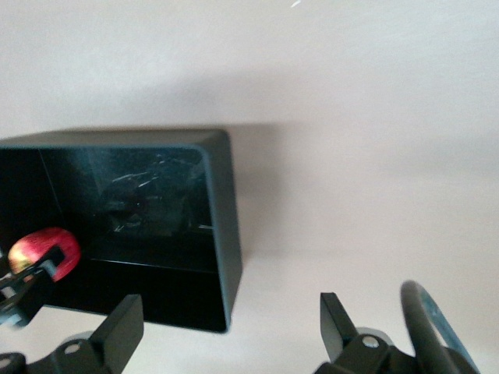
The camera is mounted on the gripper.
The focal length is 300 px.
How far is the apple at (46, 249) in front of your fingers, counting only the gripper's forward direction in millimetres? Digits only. 246
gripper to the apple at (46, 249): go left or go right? left
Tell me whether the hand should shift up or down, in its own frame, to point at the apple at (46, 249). down
